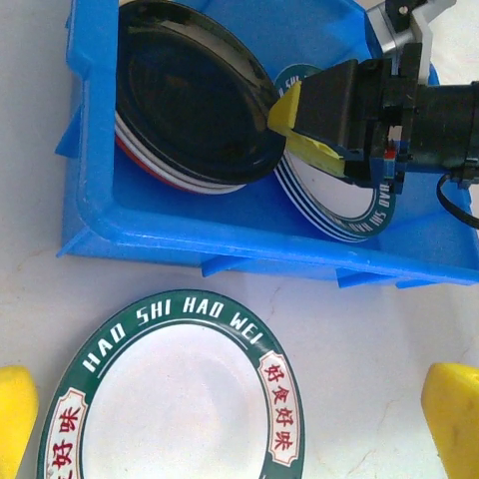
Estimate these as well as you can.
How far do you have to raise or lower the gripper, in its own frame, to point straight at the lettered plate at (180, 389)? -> Down 12.2cm
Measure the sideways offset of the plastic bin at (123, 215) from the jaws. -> Left 4.2cm
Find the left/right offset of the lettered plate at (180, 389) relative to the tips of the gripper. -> Left 2.9cm
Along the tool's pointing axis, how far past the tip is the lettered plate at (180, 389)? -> 11.3cm
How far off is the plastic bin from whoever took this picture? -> 15.7cm
